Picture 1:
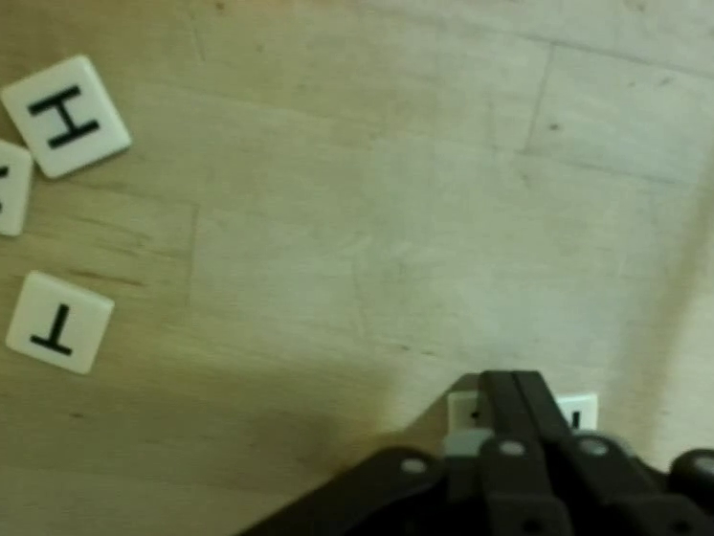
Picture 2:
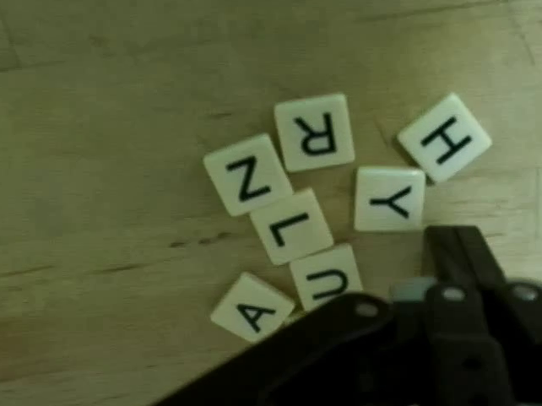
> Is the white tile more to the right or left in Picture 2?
right
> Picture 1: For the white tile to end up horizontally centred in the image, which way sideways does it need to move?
right
